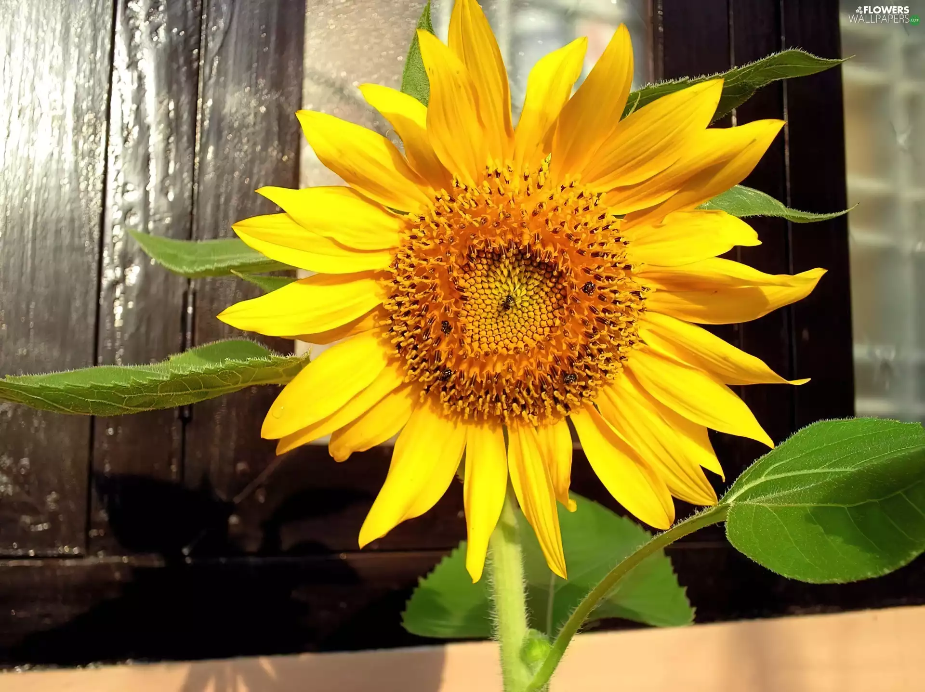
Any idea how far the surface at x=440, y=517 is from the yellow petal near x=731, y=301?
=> My estimate is 9.2 inches.
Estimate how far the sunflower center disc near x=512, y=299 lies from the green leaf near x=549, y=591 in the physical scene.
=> It's about 5.2 inches.
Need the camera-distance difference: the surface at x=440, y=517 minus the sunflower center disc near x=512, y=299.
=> About 6.9 inches further away.
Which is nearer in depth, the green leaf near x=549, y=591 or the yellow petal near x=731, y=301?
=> Looks like the yellow petal.
